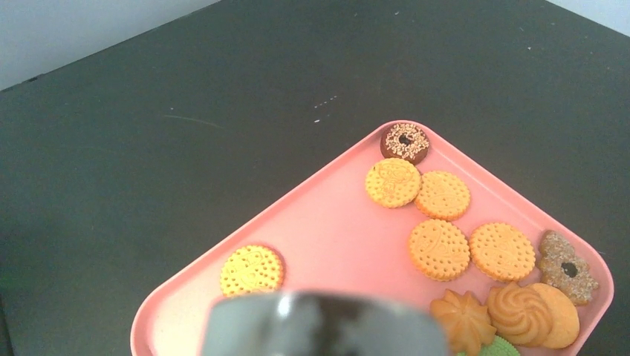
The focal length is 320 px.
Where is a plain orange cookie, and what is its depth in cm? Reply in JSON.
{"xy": [252, 271], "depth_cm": 24.3}
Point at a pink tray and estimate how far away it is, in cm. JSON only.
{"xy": [337, 236], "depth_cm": 26.7}
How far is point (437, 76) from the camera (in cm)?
37.3
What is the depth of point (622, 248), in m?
0.257
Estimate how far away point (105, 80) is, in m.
0.388
